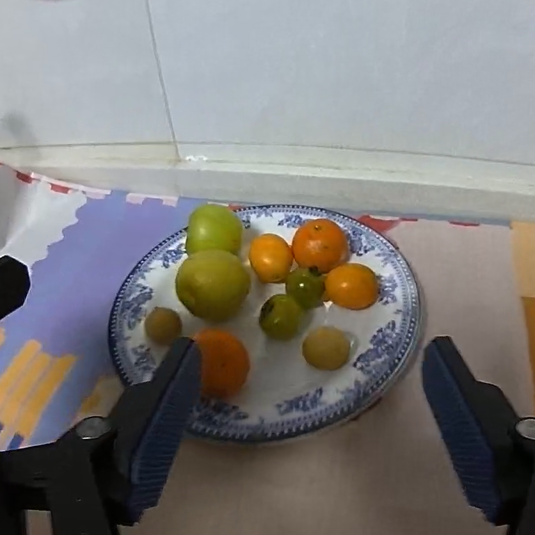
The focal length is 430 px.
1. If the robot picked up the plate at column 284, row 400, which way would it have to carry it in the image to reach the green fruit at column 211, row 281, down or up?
up
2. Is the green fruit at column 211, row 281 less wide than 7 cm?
yes
